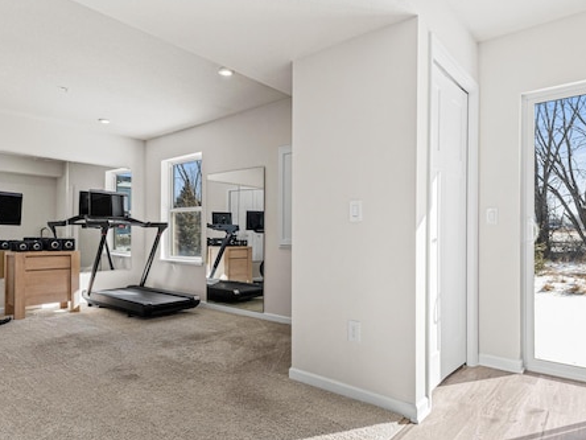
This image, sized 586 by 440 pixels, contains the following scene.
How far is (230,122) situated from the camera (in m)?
5.00

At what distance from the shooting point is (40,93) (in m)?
4.05

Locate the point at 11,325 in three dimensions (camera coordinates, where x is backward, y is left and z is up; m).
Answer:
(-3.97, 3.01, -1.13)

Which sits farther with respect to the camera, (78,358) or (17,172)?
(17,172)

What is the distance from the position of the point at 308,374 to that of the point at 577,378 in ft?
6.06

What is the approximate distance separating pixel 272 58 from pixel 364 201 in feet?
4.08

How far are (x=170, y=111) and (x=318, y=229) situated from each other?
3.01m

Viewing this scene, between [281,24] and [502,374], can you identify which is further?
[502,374]

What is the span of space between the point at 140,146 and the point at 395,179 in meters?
4.97

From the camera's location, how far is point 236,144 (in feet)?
16.1

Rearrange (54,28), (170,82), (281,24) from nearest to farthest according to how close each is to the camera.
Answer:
(281,24), (54,28), (170,82)

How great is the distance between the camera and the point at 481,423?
7.00 feet

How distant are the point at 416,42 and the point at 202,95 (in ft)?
8.54

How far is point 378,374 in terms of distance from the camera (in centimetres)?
230

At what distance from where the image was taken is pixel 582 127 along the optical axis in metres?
2.91

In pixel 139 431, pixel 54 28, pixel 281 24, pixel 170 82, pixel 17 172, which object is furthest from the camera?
pixel 17 172

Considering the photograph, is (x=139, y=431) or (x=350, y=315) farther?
(x=350, y=315)

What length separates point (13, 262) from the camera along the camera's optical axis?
4446mm

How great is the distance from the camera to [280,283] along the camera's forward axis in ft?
14.3

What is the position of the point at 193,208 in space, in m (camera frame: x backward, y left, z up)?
(-5.52, 1.42, 0.16)

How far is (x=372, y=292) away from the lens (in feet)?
7.69

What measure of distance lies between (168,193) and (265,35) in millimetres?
3883

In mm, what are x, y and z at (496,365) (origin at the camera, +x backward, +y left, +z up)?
(-2977, -1498, -1080)
